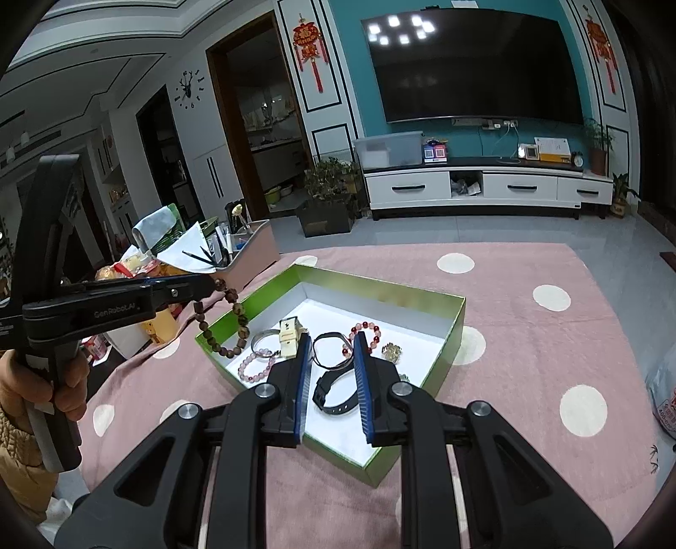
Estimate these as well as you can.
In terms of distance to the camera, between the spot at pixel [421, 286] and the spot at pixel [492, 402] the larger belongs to the spot at pixel [421, 286].
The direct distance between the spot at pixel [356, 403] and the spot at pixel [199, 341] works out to 215 millimeters.
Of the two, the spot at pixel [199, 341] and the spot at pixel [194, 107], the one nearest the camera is the spot at pixel [199, 341].
